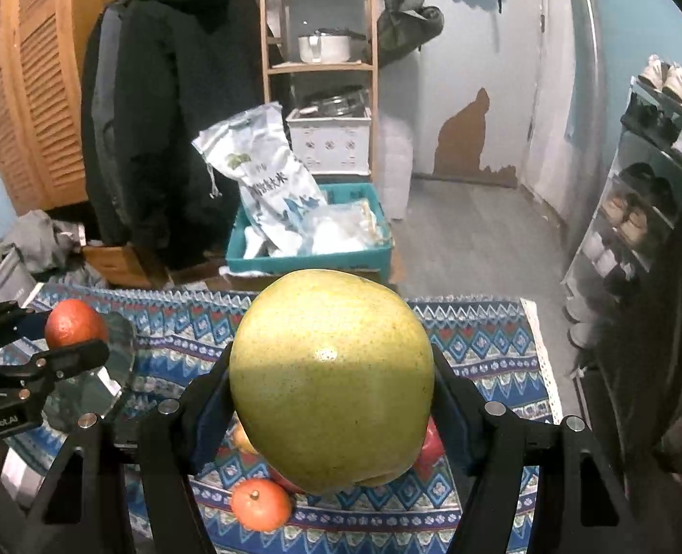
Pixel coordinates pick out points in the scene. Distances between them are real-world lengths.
Straight-line distance, the spot at pixel <493, 329> to the spot at pixel <337, 78>: 905 mm.
Straight-line distance, the spot at pixel <213, 308> to the spot at pixel <157, 491>: 446 mm.
Straight-line distance, the spot at pixel <89, 258> to the spot at pixel <551, 210>: 2249 mm.
The spot at pixel <157, 491> lies at roughly 42 mm from the camera.
The estimated depth of the spot at pixel <349, 301> from the camera is 89 mm.
The depth at the spot at pixel <213, 308> is 454 mm.
